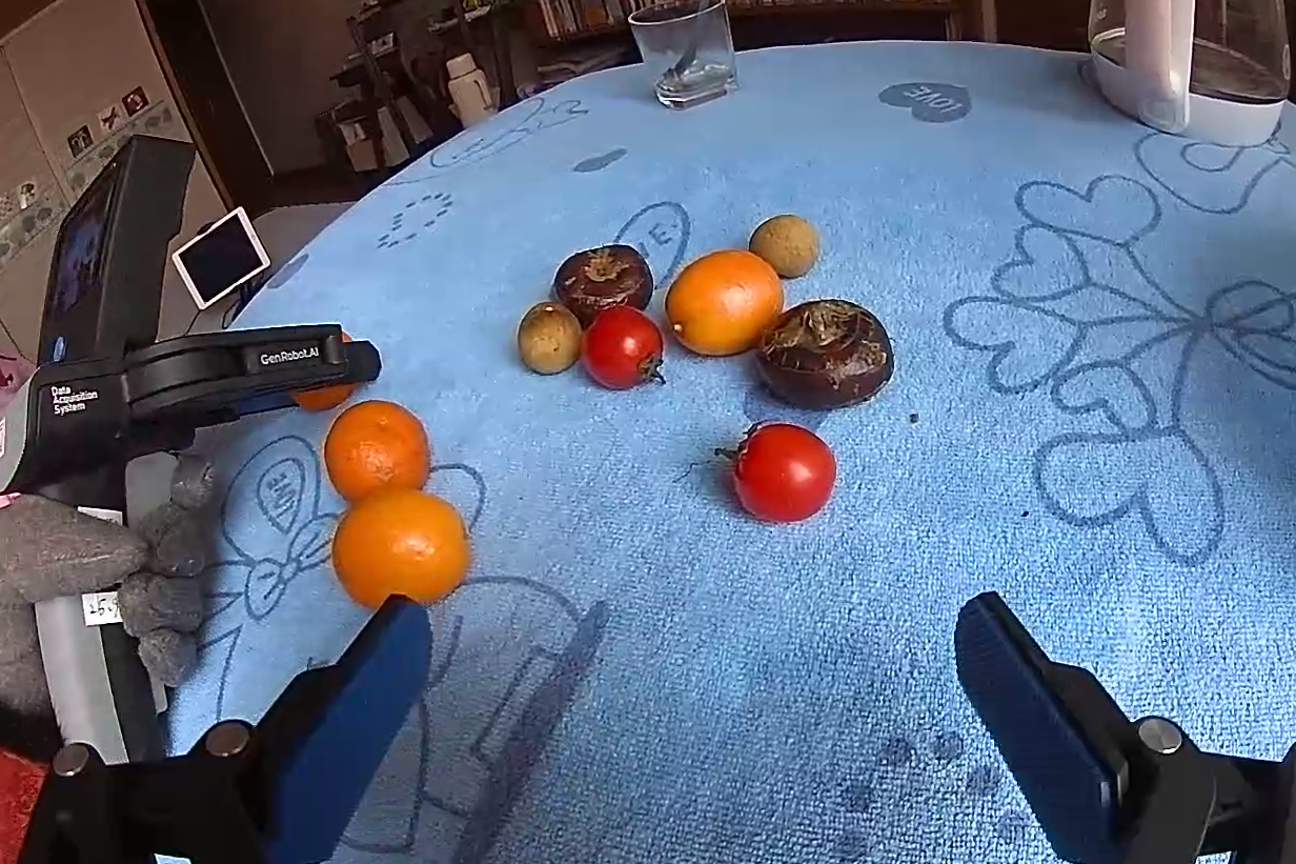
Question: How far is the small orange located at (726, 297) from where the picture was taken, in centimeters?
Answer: 21.7cm

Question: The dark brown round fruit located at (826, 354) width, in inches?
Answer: 1.7in

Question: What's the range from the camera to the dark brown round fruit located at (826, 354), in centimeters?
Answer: 19.2cm

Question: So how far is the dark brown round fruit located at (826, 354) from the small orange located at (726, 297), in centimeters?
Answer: 4.4cm

